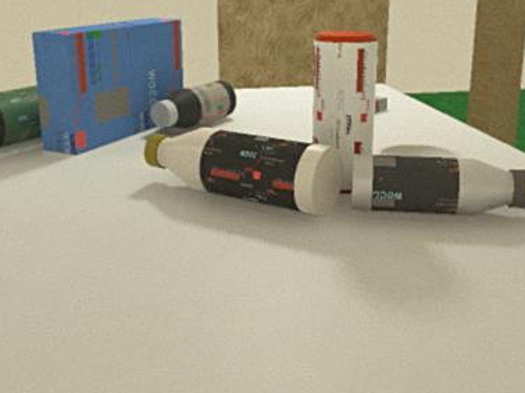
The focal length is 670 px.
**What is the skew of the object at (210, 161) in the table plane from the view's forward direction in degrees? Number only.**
58

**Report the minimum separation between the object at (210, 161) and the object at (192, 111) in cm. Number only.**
14.4

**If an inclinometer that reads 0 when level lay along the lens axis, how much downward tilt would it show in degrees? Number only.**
20

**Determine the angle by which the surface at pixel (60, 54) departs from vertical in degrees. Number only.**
0

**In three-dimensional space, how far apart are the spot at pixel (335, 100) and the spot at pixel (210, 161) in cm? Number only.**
11.4

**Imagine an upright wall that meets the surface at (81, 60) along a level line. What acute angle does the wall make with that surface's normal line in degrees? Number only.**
90

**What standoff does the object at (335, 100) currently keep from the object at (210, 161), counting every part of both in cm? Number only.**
1.7

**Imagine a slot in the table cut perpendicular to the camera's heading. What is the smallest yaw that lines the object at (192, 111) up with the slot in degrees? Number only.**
55

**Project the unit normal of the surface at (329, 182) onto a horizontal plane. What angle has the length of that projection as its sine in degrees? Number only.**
90

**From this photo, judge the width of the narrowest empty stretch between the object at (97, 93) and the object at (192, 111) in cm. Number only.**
0.7

